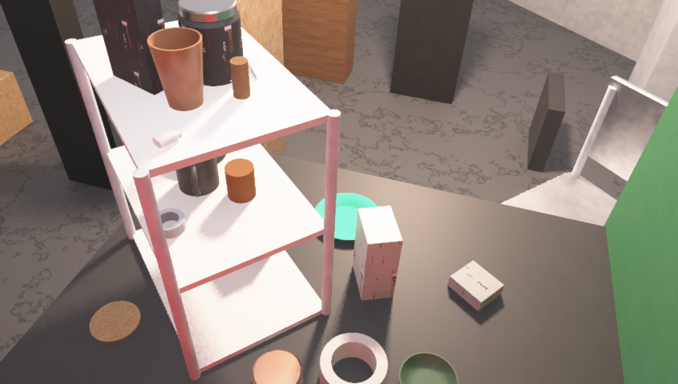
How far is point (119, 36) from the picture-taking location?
0.70 m

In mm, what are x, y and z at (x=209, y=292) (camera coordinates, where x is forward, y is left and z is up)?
(1015, 250, -193)

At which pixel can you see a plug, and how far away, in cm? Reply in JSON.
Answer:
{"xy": [166, 138], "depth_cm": 63.5}

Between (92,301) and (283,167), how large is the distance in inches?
21.08

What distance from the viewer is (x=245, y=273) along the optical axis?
1054 mm

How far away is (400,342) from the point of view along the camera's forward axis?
0.96m

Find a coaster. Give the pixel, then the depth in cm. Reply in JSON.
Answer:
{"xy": [114, 322], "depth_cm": 96.6}

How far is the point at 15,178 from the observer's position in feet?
8.07

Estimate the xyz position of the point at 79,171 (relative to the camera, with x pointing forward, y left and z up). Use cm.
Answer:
(239.9, 118.1, 9.3)

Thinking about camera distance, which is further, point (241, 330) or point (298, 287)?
point (298, 287)

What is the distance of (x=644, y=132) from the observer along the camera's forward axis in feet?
5.35

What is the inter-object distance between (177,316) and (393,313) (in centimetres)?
41.9

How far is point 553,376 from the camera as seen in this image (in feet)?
3.03

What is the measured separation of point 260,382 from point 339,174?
23.49 inches

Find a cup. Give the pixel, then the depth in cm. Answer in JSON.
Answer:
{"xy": [179, 66], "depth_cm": 64.9}

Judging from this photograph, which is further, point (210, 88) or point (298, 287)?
point (298, 287)

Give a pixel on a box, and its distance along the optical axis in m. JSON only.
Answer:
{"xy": [476, 285], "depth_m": 1.033}

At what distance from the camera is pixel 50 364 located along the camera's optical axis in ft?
2.96

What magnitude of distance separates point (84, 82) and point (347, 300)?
61.0 centimetres

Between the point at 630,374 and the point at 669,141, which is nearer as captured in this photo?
the point at 630,374

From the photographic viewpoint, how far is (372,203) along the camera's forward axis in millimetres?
1218
